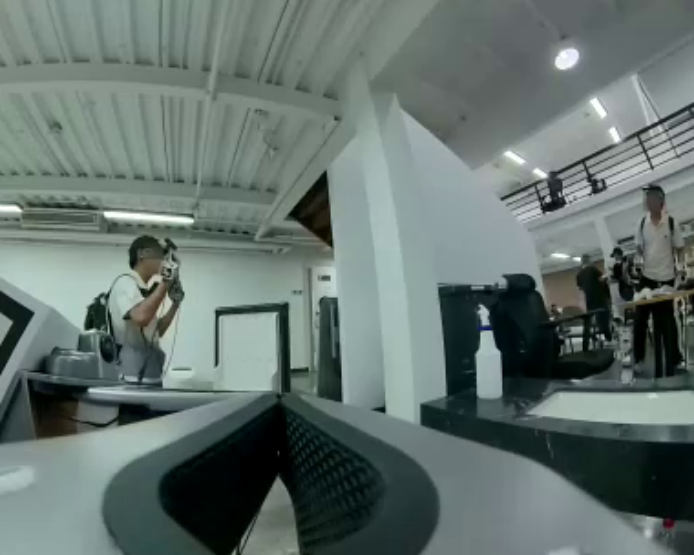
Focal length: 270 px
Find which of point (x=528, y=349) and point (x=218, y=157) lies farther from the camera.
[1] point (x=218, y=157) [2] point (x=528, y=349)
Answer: 1
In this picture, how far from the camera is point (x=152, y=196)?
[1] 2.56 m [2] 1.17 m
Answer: 1
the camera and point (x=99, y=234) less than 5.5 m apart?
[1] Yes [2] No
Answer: 1
